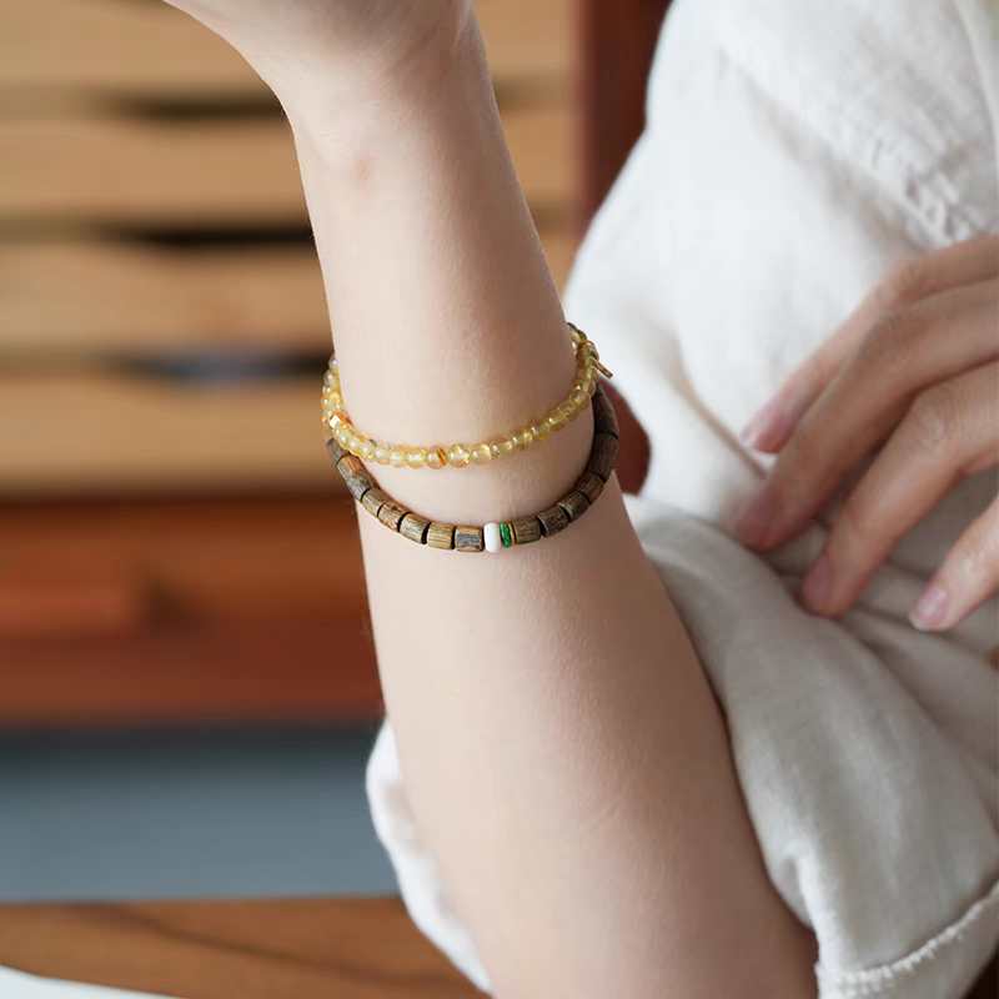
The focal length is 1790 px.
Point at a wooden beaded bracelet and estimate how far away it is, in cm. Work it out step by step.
Pixel: (491, 530)
Edge pixels: (369, 512), (608, 477)
Size in the image = √((608 - 369)² + (512 - 477)²) = 242 px
Real size ≈ 5.6 cm
Distance = focal length · real size / size in the image = 1790 · 5.6 / 242 = 41.4 cm
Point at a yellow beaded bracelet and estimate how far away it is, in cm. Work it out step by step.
Pixel: (460, 450)
Edge pixels: (337, 442), (610, 377)
Size in the image = √((610 - 337)² + (442 - 377)²) = 281 px
Real size ≈ 6.3 cm
Distance = focal length · real size / size in the image = 1790 · 6.3 / 281 = 40.1 cm
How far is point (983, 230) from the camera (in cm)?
54.0
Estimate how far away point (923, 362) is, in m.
0.51
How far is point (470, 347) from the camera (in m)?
0.39
